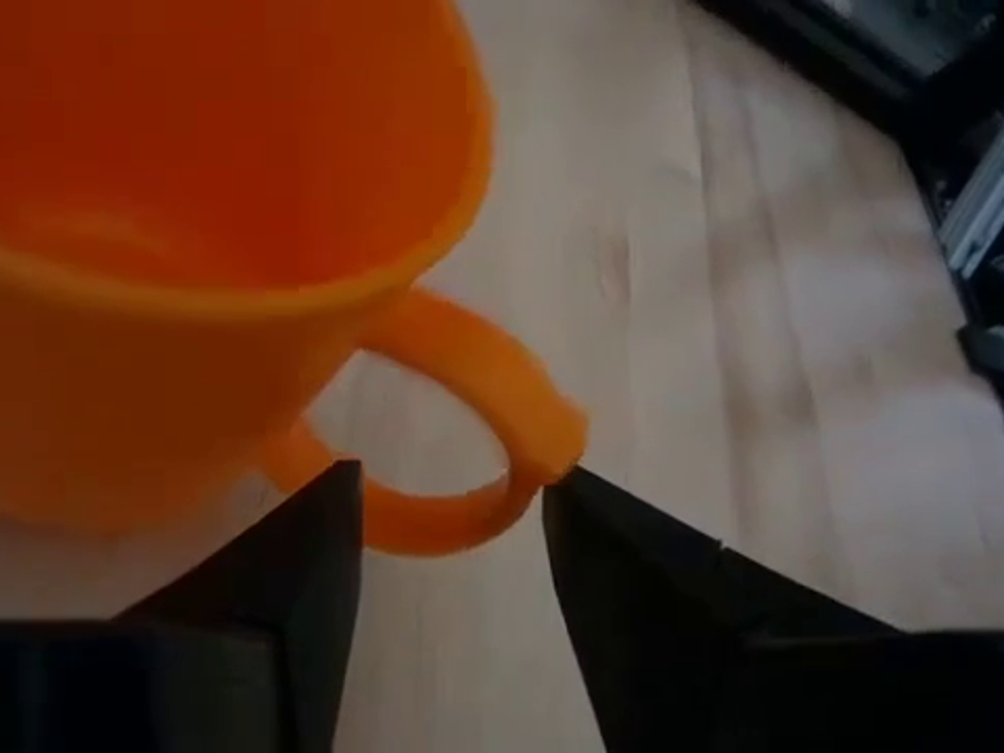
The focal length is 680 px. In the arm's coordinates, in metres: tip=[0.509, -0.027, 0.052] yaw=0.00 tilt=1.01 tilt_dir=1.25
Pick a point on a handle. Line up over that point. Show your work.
Handle: at (429, 335)
Going straight down, the gripper lands at: (466, 501)
Error right in the image ≈ -0.020 m
Error up in the image ≈ 0.009 m
Image right, in the arm's axes = (cos(yaw), sin(yaw)) = (cos(0.00), sin(0.00)) = (1.000, 0.000)
Image up, in the arm's axes = (-sin(yaw), cos(yaw)) = (0.000, 1.000)
Move = error right × image right + error up × image up = -0.020 × (1.000, 0.000) + 0.009 × (0.000, 1.000) = (-0.020, 0.009) m
Target = tip + move = (0.509, -0.027) + (-0.020, 0.009) = (0.489, -0.018) m
Distance to move = √((-0.020)² + 0.009²) = 0.022 m
Lined up already (within 0.02 m)? 0.022 ≥ 0.02, so no
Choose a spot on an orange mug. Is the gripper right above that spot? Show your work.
Orange mug: at (118, 201)
Going straight down, the gripper lands at: (466, 501)
Error right in the image ≈ -0.065 m
Error up in the image ≈ 0.070 m
Image right, in the arm's axes = (cos(yaw), sin(yaw)) = (cos(0.00), sin(0.00)) = (1.000, 0.000)
Image up, in the arm's axes = (-sin(yaw), cos(yaw)) = (0.000, 1.000)
Move = error right × image right + error up × image up = -0.065 × (1.000, 0.000) + 0.070 × (0.000, 1.000) = (-0.065, 0.070) m
Target = tip + move = (0.509, -0.027) + (-0.065, 0.070) = (0.444, 0.043) m
Distance to move = √((-0.065)² + 0.070²) = 0.096 m
Lined up (within 0.02 m)? 0.096 ≥ 0.02, so no
